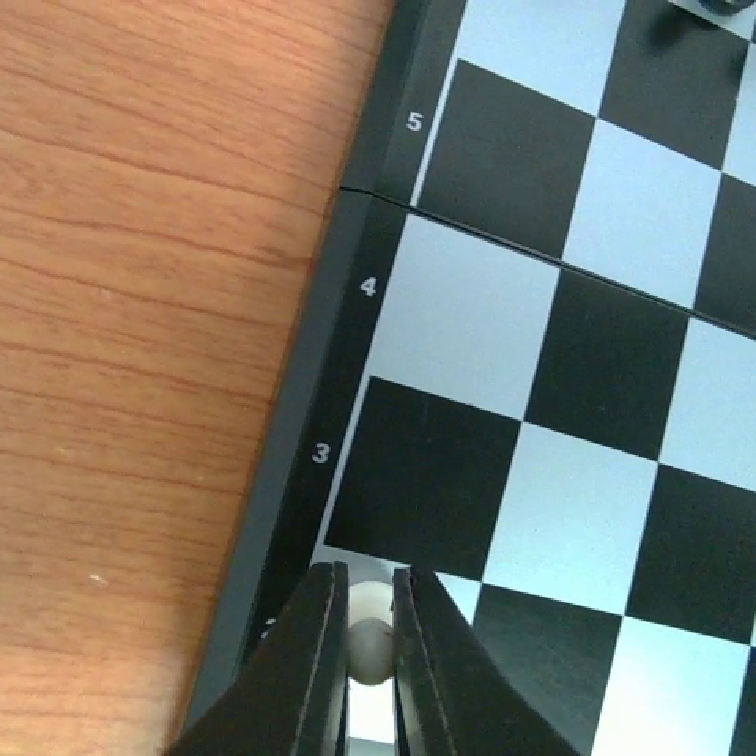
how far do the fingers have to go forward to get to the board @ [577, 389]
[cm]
Around 3.9 centimetres.

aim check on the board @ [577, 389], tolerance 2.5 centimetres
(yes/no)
No.

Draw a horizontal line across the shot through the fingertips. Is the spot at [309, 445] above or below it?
Above.

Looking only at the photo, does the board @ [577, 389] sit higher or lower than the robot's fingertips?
Higher.

